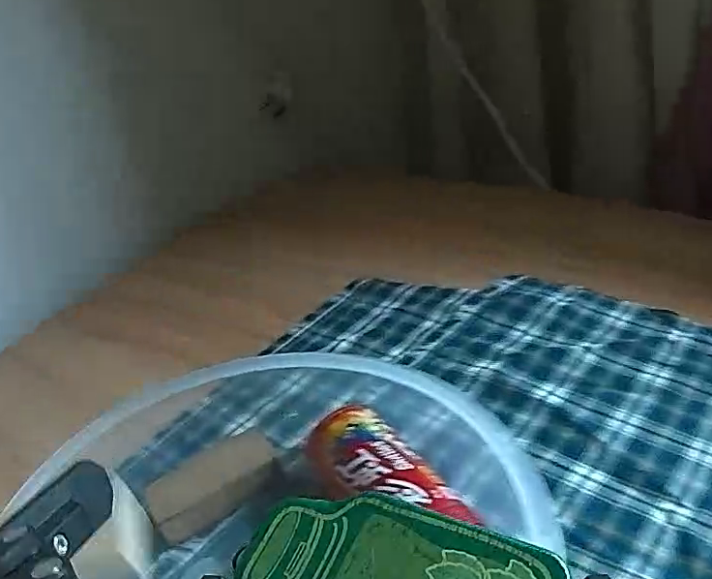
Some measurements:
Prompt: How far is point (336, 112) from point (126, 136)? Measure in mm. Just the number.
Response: 255

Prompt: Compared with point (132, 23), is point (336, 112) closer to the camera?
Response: Nope

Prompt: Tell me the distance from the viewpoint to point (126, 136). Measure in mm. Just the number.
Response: 532

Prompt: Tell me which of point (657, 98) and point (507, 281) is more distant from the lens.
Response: point (657, 98)

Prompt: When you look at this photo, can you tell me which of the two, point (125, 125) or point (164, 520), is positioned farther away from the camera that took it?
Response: point (125, 125)

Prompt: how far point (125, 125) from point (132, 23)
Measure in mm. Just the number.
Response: 103

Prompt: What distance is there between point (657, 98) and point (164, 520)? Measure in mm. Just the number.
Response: 580

